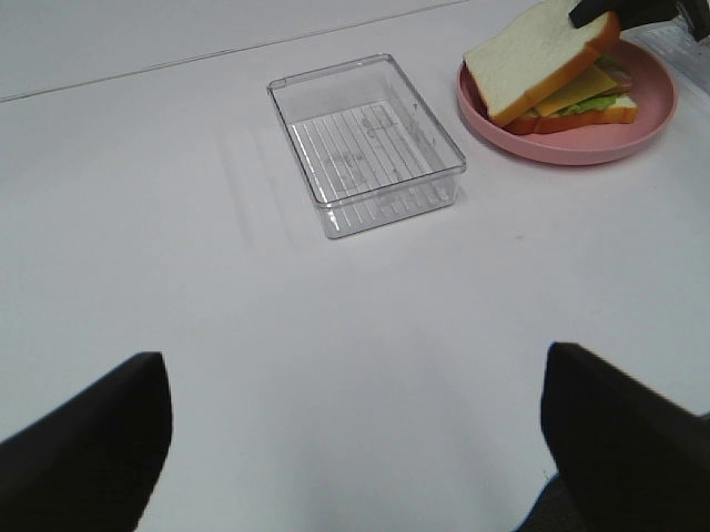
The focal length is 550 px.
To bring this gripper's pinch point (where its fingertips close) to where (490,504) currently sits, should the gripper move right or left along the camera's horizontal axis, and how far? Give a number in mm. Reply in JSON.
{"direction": "right", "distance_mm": 82}

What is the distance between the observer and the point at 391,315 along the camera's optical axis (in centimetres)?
41.9

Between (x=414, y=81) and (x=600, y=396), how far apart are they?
56.2 centimetres

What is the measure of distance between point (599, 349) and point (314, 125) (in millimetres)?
348

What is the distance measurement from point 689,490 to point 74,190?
561mm

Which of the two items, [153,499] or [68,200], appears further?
[68,200]

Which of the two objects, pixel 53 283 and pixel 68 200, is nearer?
pixel 53 283

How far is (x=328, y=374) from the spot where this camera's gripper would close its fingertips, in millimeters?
276

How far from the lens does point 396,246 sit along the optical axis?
1.523 feet

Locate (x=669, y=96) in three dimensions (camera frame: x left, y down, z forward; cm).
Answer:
(-30.3, -13.9, 53.0)

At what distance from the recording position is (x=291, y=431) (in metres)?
0.364

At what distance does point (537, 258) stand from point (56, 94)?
1.847 feet

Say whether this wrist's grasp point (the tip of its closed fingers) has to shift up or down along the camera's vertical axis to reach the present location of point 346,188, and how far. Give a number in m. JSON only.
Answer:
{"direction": "up", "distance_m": 0.081}

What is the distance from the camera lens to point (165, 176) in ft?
1.764

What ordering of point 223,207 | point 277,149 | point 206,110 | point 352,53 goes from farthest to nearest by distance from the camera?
point 352,53 > point 206,110 > point 277,149 > point 223,207

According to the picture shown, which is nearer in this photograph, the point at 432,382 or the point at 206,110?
the point at 432,382

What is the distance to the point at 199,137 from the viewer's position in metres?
0.575

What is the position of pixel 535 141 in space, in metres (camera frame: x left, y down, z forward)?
(-0.177, -0.098, 0.534)

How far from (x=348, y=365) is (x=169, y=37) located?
53.2 cm

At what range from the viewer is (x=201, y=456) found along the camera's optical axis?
35.7 centimetres

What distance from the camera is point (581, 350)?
0.371 ft

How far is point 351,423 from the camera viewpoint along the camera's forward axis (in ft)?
1.196

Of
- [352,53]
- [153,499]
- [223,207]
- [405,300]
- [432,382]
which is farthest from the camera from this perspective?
[352,53]

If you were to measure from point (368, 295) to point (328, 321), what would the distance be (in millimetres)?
39

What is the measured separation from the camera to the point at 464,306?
1.378ft

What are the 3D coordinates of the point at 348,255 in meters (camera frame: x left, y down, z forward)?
(0.004, 0.012, 0.461)

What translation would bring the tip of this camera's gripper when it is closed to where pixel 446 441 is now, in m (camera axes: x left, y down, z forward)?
(-0.060, 0.097, 0.232)
